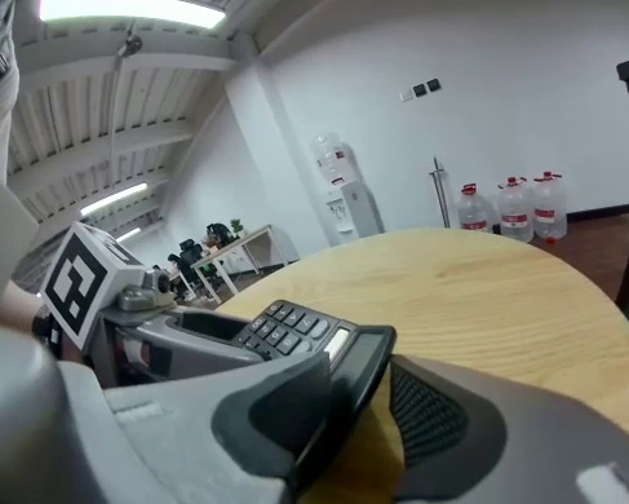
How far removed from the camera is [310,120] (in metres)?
1.664

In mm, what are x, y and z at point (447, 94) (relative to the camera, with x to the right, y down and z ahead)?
(863, -1150, 984)

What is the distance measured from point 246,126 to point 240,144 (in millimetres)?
436

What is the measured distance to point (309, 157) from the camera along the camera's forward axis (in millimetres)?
1835

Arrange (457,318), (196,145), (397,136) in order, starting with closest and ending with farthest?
(457,318) → (397,136) → (196,145)

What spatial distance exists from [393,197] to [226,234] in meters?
2.446

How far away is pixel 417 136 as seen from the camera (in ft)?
4.080

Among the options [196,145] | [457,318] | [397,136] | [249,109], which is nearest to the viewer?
[457,318]

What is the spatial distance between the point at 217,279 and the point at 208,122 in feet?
9.087

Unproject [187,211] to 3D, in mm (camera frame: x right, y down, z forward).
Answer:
(-2583, -832, 3804)

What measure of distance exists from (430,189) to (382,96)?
83.1 cm

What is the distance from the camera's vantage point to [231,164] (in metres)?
2.515

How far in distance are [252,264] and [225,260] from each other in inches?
35.94

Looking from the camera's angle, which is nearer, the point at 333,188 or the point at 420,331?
the point at 420,331

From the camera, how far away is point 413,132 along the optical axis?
49.12 inches

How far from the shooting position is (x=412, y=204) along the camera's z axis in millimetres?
1495

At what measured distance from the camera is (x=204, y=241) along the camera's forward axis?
2.607 metres

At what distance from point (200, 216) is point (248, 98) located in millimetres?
2497

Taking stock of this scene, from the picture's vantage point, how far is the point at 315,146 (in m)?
1.524

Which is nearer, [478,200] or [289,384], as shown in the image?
[289,384]

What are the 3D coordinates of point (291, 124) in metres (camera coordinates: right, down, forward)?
(-0.266, -1.229, 1.778)

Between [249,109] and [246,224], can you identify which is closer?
[249,109]

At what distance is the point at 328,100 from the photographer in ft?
4.885
